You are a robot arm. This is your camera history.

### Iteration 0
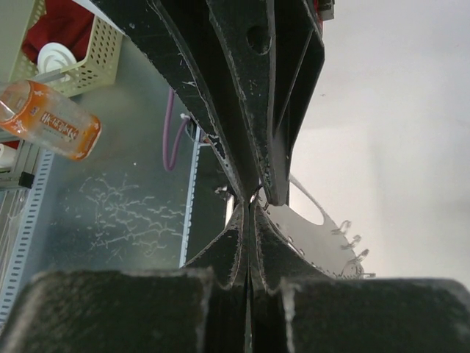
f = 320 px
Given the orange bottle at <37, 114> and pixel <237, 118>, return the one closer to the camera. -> Pixel <237, 118>

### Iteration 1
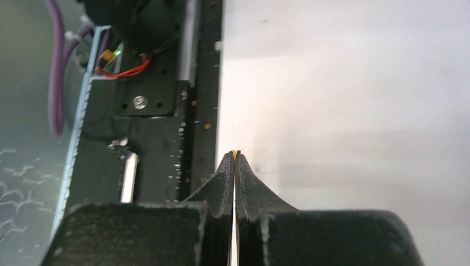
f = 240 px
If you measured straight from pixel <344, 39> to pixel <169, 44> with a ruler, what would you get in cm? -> 19.3 cm

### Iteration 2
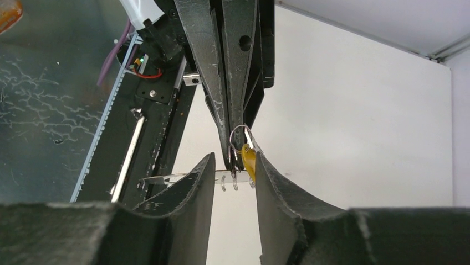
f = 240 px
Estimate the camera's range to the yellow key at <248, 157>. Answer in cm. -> 15.1 cm

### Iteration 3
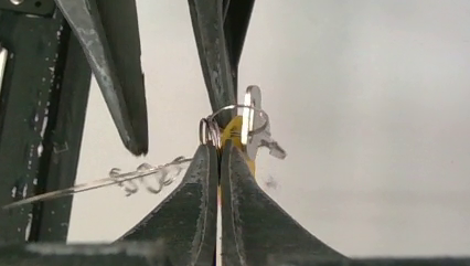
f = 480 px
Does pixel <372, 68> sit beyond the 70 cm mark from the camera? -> Nope
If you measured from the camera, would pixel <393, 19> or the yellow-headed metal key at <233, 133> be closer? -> The yellow-headed metal key at <233, 133>
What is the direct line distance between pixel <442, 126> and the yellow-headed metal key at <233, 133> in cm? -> 47.4 cm
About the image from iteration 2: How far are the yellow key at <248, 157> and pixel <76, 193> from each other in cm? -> 43.5 cm

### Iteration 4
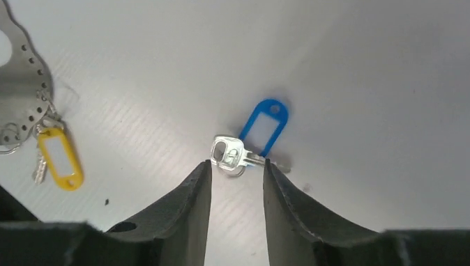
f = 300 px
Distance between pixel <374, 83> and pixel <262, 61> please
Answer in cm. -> 6.9 cm
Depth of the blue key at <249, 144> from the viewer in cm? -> 19.9 cm
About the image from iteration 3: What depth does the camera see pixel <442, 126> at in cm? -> 55.8 cm
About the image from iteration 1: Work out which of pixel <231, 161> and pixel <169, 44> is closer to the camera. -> Pixel <231, 161>
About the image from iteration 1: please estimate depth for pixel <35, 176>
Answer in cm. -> 25.4 cm
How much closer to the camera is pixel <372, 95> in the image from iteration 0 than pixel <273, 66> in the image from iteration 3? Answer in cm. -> 7.1 cm
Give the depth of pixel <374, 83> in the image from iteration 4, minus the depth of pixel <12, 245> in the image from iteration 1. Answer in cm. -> -5.6 cm
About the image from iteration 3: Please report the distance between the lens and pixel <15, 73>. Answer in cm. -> 46.4 cm
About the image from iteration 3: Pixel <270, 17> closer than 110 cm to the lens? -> Yep
